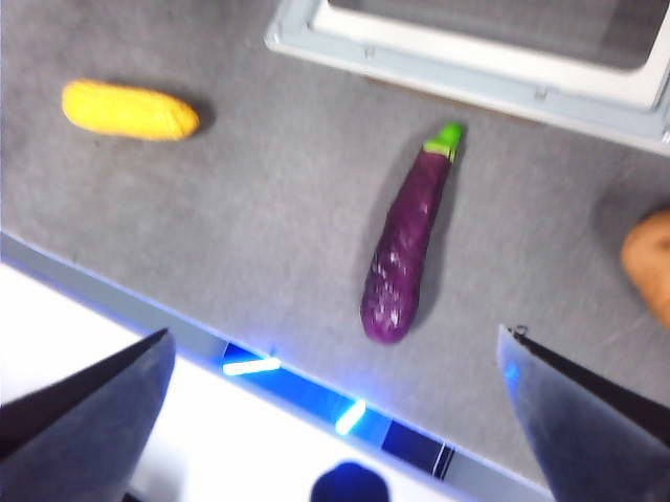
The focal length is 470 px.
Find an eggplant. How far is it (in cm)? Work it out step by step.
Location: (409, 243)
Edges: (379, 342), (431, 138)
Size in pixels = sqrt((431 - 379)^2 + (342 - 138)^2) = 211 px
Physical size ≈ 15.6 cm
Distance = focal length * physical size / size in pixels = 470 * 15.6 / 211 = 34.7 cm
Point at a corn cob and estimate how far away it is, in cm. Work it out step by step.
Location: (130, 109)
Edges: (61, 101), (199, 123)
Size in pixels = sqrt((199 - 61)^2 + (123 - 101)^2) = 140 px
Physical size ≈ 12.9 cm
Distance = focal length * physical size / size in pixels = 470 * 12.9 / 140 = 43.3 cm
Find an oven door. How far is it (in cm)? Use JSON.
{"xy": [492, 65], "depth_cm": 31.5}
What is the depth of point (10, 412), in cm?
8.3
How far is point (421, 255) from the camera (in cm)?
33.4
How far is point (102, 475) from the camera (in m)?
0.095
